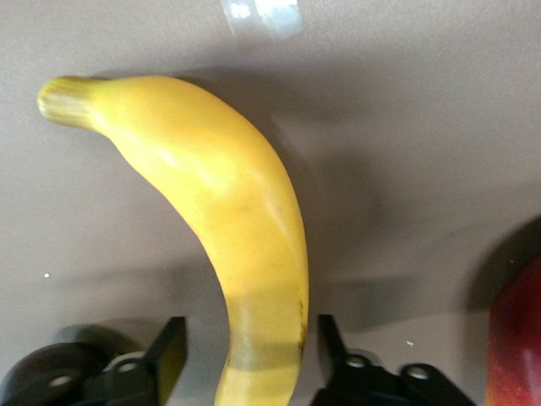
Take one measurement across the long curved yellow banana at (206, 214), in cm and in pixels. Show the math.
True size: about 12.6 cm
Edge pixels: (126, 79), (299, 368)
Size in the image = sqrt((299 - 126)^2 + (368 - 79)^2) = 337 px
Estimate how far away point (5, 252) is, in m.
0.162
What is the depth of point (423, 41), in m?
0.107
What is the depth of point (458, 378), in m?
0.174
